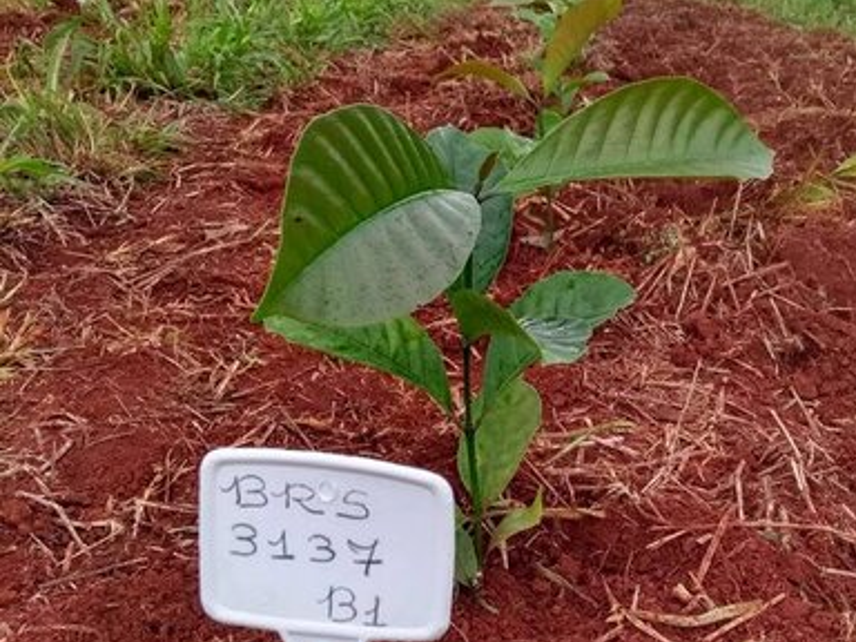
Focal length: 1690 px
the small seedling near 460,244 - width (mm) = 182
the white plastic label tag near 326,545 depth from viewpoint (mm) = 586
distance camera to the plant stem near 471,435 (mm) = 778
